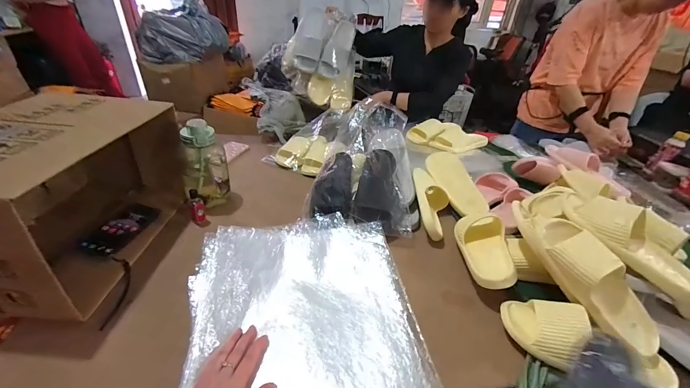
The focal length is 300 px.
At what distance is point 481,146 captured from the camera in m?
1.215

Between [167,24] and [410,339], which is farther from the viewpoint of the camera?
[167,24]

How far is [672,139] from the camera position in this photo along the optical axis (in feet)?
4.148

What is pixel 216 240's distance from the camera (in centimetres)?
58.3

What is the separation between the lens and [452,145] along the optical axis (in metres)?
1.150

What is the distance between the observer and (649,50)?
49.35 inches

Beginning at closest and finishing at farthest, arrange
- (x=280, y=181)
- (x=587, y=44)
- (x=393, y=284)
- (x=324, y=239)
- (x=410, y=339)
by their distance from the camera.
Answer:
(x=410, y=339) → (x=393, y=284) → (x=324, y=239) → (x=280, y=181) → (x=587, y=44)

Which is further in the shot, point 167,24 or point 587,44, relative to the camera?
point 167,24

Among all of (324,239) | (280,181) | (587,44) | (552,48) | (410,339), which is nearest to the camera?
(410,339)

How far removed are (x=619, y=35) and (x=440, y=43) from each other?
2.453 ft

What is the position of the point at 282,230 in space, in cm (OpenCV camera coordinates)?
(-13.8, 8.1, 66.9)

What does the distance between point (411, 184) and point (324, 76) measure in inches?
27.35

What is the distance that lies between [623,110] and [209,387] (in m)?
1.802

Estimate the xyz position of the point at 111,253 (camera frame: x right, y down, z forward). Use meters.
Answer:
(-0.484, 0.123, 0.624)

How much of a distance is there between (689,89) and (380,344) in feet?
7.080

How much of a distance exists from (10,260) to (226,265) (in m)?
0.322

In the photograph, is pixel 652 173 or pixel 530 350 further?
pixel 652 173

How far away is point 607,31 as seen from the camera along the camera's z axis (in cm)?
125.0

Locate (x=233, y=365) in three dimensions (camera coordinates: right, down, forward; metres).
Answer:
(-0.162, 0.249, 0.438)

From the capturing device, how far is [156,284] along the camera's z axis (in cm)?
58.8

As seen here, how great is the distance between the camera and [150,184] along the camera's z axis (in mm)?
801

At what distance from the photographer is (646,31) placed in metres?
1.247

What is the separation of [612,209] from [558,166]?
44.8 centimetres
